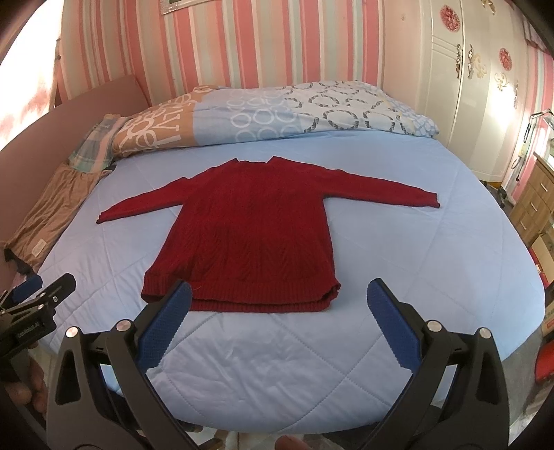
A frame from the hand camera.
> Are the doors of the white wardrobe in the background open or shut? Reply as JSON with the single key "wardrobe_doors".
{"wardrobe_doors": "shut"}
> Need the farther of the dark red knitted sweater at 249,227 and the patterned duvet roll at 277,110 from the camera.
The patterned duvet roll
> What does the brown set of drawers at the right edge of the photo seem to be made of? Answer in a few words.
Wood
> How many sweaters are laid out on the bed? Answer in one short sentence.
There is one sweater on the bed.
